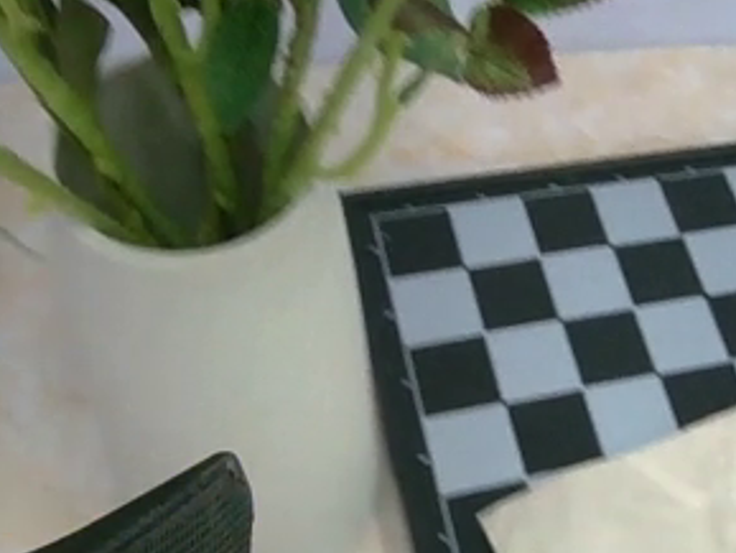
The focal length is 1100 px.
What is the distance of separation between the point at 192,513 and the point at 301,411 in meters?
0.216

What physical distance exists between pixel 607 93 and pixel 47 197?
40.3 centimetres

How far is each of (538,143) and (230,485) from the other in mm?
456

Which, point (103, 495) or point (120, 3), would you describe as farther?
point (103, 495)

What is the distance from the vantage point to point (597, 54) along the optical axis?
61.4 cm

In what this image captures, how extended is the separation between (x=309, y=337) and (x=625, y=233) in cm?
24.5

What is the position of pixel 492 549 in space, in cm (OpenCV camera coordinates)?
(5.0, 10.9, 43.4)

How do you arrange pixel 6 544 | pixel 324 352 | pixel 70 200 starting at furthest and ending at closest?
pixel 6 544, pixel 324 352, pixel 70 200

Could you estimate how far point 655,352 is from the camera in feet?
1.583

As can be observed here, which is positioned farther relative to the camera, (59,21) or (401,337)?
(401,337)

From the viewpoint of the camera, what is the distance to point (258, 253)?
11.11 inches

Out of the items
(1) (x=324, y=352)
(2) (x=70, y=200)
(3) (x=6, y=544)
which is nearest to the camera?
(2) (x=70, y=200)

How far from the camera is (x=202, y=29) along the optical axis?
0.269 metres

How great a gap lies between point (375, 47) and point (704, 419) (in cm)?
29.4

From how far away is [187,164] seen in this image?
0.308 m

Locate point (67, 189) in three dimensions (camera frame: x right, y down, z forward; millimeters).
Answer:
(-71, -21, 288)

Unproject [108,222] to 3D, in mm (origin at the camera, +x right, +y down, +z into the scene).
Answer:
(-61, -13, 285)

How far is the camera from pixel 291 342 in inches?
12.46

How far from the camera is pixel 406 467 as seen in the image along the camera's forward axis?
45.6cm

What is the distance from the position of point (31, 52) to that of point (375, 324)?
0.251 meters

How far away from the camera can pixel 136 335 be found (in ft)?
0.988

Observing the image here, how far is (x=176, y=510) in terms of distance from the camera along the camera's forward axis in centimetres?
12.5
